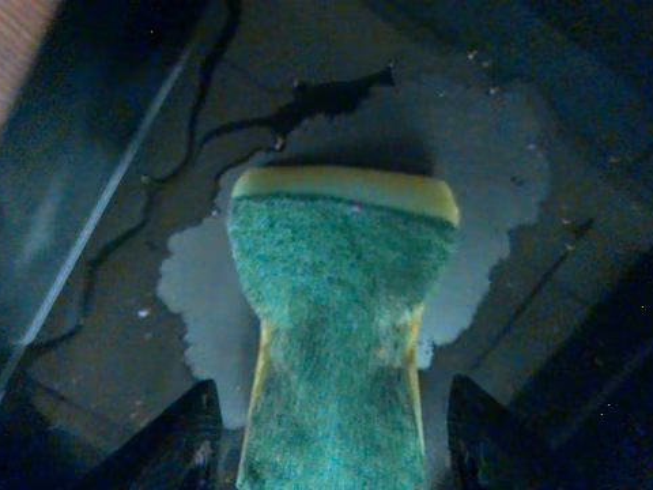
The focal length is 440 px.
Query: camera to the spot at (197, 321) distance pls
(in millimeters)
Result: 144 millimeters.
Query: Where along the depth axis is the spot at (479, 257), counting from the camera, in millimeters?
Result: 136 millimeters.
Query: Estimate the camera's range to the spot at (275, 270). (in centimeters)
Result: 10.8 centimeters.
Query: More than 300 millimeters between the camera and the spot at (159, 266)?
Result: No.
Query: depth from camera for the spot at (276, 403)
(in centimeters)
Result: 12.1 centimeters.
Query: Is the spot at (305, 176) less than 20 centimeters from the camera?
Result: Yes.
